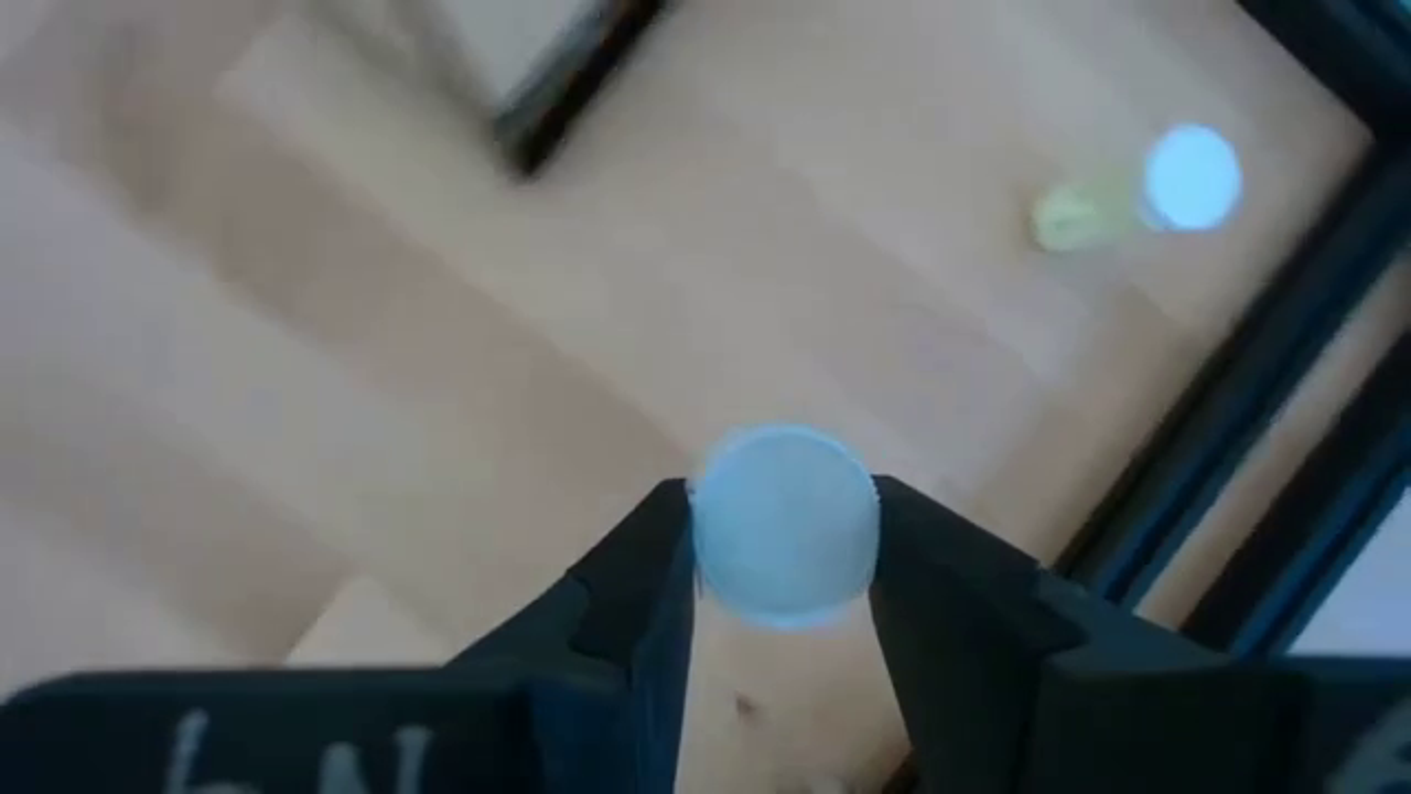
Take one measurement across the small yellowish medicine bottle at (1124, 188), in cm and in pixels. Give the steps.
Physical span ≈ 6.0 cm
Edge pixels: (1040, 202), (1240, 170)
Span in the image = √((1240 − 1040)² + (202 − 170)²) = 203 px
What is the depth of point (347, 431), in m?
0.223
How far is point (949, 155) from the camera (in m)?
0.237
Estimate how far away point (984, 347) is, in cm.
24.1
